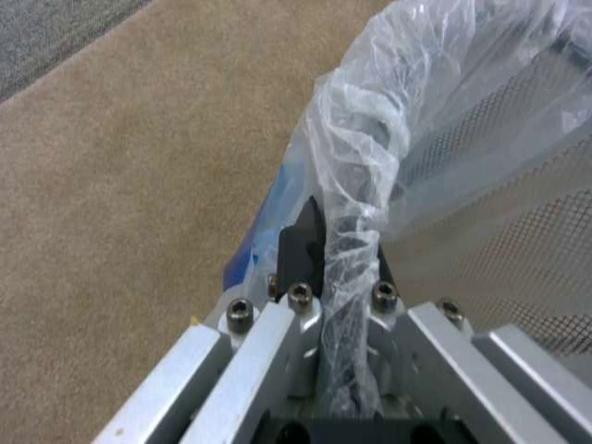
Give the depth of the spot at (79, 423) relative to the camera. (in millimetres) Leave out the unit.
325
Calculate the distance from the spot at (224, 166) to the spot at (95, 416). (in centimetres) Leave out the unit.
28.0
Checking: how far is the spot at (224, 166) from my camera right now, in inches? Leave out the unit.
18.1
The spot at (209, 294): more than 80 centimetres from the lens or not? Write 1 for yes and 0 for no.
0
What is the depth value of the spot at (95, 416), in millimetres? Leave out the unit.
330
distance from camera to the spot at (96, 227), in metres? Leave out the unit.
0.393
